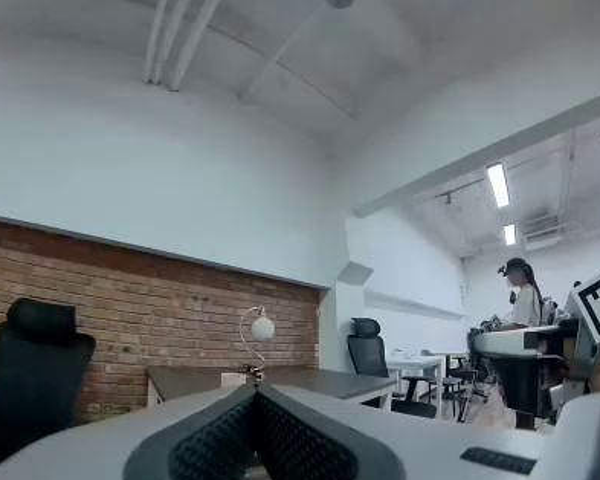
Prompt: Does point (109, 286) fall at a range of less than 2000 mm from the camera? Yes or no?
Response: Yes.

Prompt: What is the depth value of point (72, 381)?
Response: 568 mm.

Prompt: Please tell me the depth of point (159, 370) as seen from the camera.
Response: 940 mm.

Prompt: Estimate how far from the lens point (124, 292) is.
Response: 1046 mm.

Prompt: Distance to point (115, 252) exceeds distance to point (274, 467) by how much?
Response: 1003 mm.

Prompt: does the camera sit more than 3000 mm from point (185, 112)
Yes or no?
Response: No.

